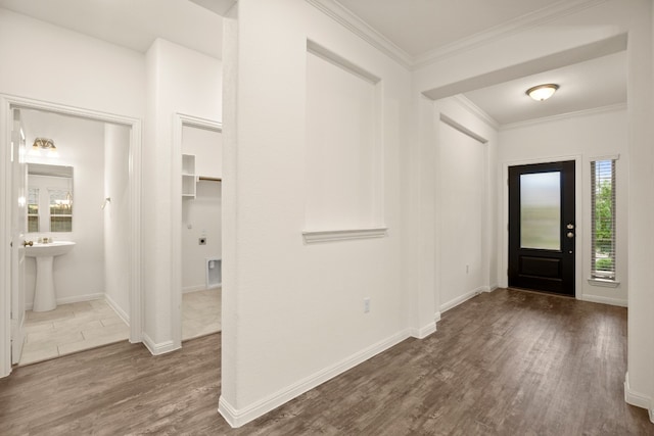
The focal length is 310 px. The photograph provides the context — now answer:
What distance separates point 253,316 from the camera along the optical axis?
75.2 inches

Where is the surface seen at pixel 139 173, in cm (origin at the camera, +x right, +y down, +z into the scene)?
(-184, -44, 306)

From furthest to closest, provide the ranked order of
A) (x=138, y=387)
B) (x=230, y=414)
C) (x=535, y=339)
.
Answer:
(x=535, y=339) > (x=138, y=387) > (x=230, y=414)

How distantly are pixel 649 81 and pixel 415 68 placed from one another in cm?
183

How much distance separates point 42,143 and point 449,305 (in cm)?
593

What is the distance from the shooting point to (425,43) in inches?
116

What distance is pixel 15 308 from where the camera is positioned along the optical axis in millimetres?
2584

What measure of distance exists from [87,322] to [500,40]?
5.14 meters

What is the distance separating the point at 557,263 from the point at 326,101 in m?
4.77

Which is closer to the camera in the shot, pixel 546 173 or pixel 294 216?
pixel 294 216

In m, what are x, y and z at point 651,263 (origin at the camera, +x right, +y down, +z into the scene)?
(2.08, 0.29, 2.01)

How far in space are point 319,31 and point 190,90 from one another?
1.44 m

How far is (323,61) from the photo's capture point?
2518 mm

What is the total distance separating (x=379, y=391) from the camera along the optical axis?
2.21 m

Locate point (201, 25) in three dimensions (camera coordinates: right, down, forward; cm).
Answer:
(-107, -165, 267)

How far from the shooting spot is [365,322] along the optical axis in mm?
2727

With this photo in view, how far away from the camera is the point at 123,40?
2.88 metres

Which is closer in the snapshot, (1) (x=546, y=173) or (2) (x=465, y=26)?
(2) (x=465, y=26)

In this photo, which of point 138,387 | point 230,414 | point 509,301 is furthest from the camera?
point 509,301

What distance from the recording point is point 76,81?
2.72 metres

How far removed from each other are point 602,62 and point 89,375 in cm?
558

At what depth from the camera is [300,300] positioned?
2188 mm
